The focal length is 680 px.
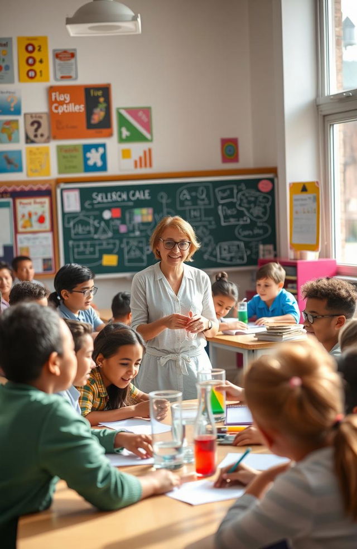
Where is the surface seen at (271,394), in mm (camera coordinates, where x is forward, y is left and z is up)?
(1232, -169, -218)

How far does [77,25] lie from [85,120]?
2426 millimetres

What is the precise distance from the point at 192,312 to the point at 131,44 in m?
3.83

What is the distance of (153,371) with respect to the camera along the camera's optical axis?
135 inches

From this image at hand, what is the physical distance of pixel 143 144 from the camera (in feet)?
21.3

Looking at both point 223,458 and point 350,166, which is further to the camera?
point 350,166

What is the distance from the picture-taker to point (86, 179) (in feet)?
20.8

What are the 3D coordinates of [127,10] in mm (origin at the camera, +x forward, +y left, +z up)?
(3928, 296, 1534)

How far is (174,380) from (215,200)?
3408 mm

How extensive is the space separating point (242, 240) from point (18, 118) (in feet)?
7.95

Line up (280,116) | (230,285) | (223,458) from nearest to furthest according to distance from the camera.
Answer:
(223,458), (230,285), (280,116)

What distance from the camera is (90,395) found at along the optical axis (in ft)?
7.91

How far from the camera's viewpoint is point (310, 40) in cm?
598

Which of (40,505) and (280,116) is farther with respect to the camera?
(280,116)

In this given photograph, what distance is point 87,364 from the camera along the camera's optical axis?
83.1 inches

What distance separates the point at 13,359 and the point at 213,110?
542 cm

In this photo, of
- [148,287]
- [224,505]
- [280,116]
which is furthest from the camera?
[280,116]

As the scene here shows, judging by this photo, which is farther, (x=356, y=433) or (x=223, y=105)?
(x=223, y=105)

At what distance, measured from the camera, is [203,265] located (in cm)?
655

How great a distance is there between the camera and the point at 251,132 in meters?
6.72

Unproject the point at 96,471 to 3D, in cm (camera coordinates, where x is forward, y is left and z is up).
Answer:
(155, 19, -45)

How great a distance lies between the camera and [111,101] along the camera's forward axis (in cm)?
641

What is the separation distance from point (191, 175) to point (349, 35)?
1.87 meters
